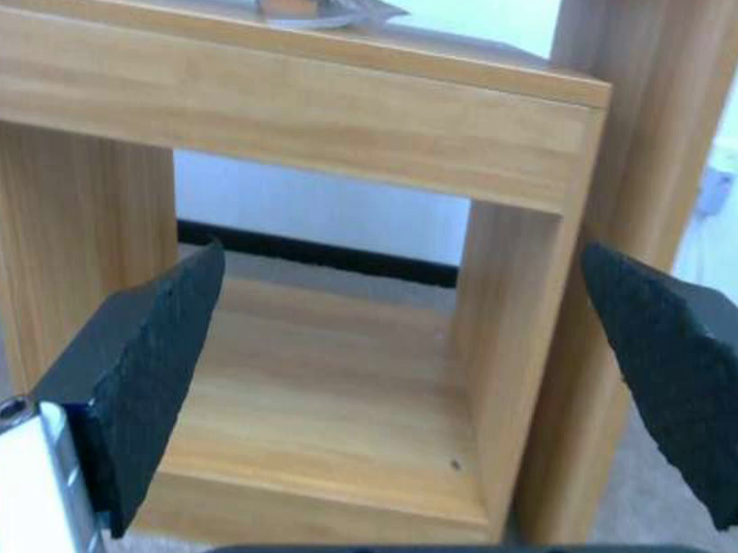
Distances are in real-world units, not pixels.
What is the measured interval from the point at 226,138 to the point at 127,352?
315mm

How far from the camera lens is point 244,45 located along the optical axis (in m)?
0.342

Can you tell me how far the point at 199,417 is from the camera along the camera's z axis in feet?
2.001

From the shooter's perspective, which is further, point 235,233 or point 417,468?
point 235,233

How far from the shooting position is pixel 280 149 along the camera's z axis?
37.2 cm

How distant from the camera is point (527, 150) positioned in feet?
1.192

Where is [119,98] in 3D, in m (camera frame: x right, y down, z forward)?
(-0.213, -0.114, 0.368)

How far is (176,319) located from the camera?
0.100 meters

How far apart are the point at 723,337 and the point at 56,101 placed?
465 millimetres

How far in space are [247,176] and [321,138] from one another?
0.805 metres

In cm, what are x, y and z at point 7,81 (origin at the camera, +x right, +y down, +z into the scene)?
(-31.3, -12.7, 37.4)

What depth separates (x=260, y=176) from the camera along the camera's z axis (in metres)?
1.115

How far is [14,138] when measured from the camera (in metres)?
0.468

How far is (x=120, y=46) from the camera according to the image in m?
0.351

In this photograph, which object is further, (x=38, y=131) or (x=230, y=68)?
(x=38, y=131)

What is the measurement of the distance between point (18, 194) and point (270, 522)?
0.414 m

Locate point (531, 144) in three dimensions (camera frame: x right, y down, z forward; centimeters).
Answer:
(13.5, -8.3, 36.1)

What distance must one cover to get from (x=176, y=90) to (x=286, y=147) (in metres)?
0.097

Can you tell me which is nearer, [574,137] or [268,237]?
[574,137]

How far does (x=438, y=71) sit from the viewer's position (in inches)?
13.35

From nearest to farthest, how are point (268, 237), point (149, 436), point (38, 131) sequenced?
point (149, 436), point (38, 131), point (268, 237)

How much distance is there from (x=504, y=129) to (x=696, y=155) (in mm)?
175

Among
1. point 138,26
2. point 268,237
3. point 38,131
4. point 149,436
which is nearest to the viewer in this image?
point 149,436
